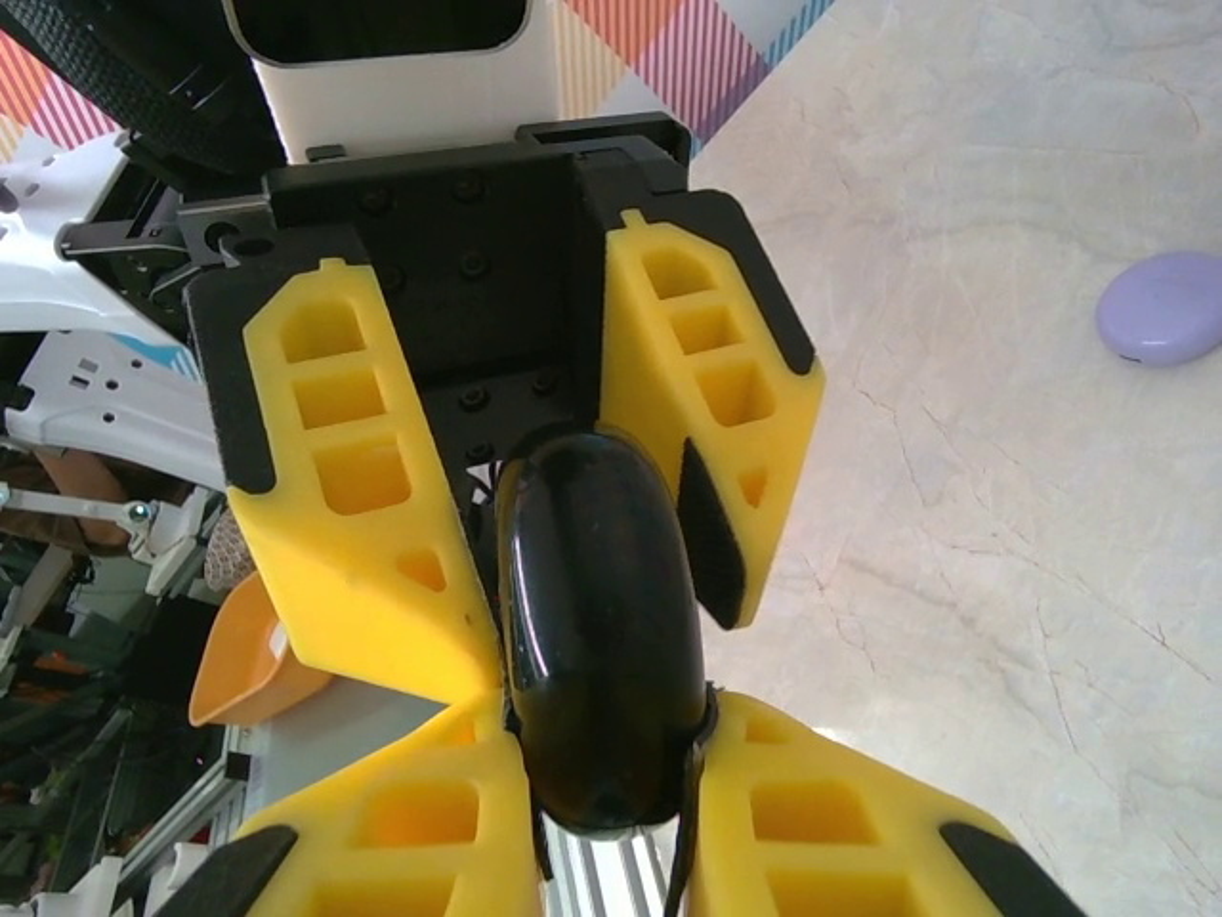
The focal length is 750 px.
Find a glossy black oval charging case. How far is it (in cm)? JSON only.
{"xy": [596, 612], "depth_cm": 7.2}
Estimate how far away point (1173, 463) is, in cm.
29.5
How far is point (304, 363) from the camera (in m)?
0.099
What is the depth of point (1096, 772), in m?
0.272
